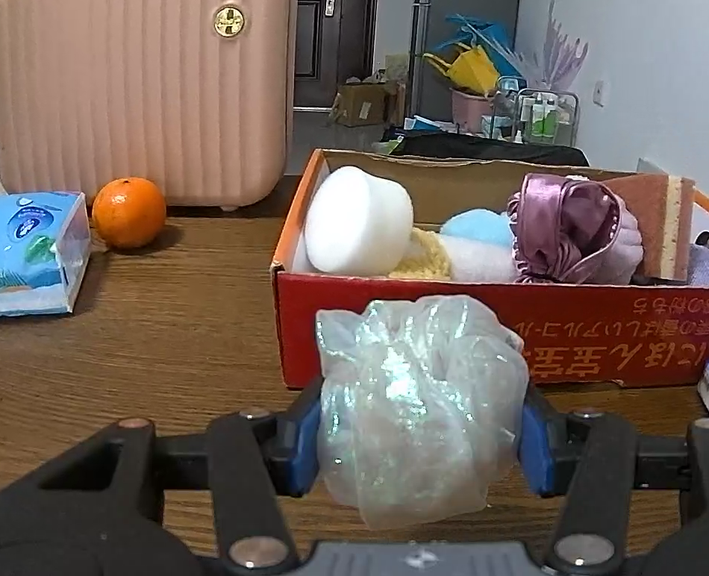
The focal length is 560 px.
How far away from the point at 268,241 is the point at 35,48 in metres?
0.282

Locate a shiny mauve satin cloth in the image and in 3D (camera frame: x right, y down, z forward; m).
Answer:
(566, 232), at (0.119, -0.031, 0.297)

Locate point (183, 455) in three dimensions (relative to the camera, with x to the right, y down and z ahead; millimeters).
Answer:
(-33, 32, 100)

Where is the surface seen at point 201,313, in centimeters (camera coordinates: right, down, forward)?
(-9.9, 1.7, 35.4)

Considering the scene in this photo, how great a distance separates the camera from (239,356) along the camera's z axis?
1.039ft

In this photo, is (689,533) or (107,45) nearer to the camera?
(689,533)

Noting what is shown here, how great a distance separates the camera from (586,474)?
0.078m

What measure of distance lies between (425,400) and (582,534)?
57 millimetres

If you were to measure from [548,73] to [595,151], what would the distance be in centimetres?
64.2

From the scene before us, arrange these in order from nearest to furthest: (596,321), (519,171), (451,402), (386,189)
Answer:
1. (451,402)
2. (596,321)
3. (386,189)
4. (519,171)

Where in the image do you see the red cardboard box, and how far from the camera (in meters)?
(602, 343), 0.270 meters

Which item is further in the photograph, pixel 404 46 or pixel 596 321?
pixel 404 46

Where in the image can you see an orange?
[130, 213]

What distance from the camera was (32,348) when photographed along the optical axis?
30.8 cm

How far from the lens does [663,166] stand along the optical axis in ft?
4.278

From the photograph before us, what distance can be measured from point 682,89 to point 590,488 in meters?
1.467

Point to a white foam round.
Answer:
[359, 232]

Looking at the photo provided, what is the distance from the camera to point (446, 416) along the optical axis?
115 mm

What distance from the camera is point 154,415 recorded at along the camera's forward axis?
0.876 ft

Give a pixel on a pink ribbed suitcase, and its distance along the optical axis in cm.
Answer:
[141,94], 43.6 cm

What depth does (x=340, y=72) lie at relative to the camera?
14.592ft

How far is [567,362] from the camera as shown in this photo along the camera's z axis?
0.276 m

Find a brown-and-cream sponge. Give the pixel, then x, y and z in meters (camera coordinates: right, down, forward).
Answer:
(667, 232), at (0.200, -0.034, 0.317)
